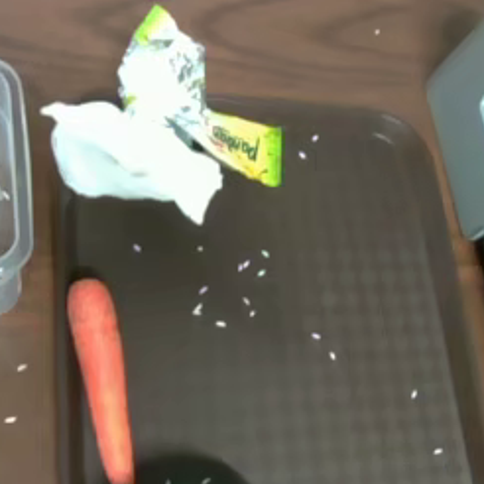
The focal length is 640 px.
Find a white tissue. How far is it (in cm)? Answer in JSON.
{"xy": [124, 160], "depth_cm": 44.5}
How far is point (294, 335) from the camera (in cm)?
45.8
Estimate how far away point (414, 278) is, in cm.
50.2
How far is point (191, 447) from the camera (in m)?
0.413
